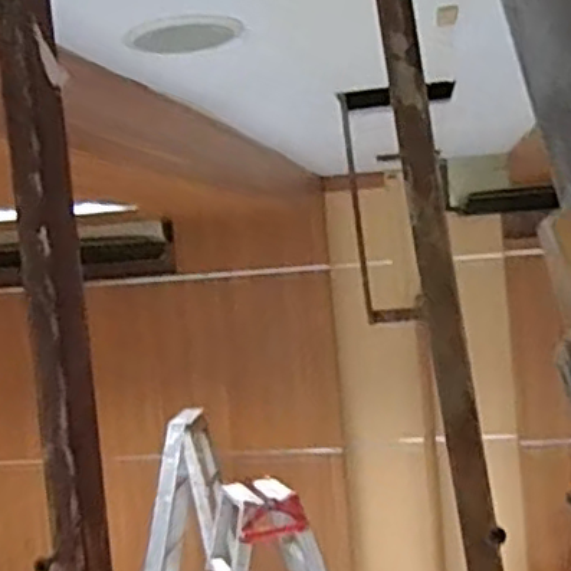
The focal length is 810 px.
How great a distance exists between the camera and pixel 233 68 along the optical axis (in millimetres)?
1343

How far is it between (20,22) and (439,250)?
0.679 feet

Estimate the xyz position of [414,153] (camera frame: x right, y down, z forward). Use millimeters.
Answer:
(52, -54, 326)

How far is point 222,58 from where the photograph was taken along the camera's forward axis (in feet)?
4.301

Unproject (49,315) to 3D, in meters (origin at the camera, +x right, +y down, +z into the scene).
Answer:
(-0.104, 0.013, 0.361)

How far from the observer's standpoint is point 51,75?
375 millimetres

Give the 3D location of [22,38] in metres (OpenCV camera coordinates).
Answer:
(-0.115, -0.109, 0.354)

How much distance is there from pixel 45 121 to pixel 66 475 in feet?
0.511

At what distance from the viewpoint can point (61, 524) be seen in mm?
363

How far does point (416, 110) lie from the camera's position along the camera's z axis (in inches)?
12.89

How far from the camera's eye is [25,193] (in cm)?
35.9

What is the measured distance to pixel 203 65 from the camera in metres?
1.310

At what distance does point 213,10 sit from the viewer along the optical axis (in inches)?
50.12

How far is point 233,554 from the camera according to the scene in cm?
269.5
